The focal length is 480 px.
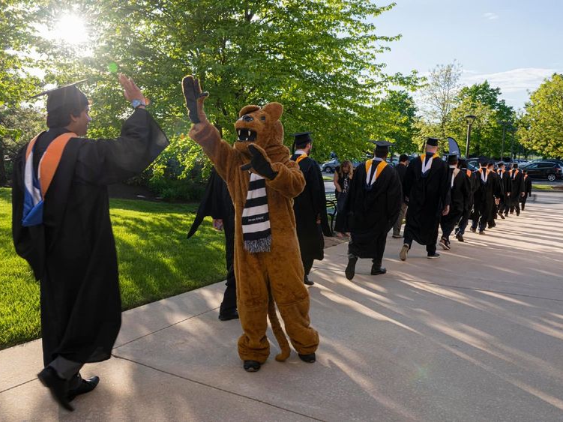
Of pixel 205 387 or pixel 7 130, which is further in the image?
pixel 7 130

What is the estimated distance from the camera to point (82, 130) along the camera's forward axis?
120 inches

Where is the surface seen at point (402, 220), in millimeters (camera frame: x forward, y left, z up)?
(12594, -3209, -258)

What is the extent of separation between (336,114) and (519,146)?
63870 mm

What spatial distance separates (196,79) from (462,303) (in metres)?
4.01

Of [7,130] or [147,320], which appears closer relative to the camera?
[147,320]

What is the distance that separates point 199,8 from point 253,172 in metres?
8.89

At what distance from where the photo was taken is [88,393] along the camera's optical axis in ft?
10.5

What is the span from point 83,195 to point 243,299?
1.39m

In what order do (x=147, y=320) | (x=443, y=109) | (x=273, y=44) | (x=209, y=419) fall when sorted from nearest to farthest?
(x=209, y=419), (x=147, y=320), (x=273, y=44), (x=443, y=109)

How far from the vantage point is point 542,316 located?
5.05 m

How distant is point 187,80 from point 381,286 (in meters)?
4.06

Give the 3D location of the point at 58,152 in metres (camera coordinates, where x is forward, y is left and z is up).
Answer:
(2.83, 1.32, 0.35)

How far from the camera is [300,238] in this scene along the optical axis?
571cm

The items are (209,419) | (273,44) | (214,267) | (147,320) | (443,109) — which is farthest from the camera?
(443,109)

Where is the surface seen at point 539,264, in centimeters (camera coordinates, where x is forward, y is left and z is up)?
(786, -425, -88)

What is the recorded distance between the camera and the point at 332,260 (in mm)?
7818

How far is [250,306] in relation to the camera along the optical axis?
3.61 meters

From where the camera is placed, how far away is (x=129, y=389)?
3.28 meters

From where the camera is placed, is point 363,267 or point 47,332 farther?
point 363,267

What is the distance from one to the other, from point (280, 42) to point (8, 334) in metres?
9.84

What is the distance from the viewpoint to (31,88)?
12148 millimetres

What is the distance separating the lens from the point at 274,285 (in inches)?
142
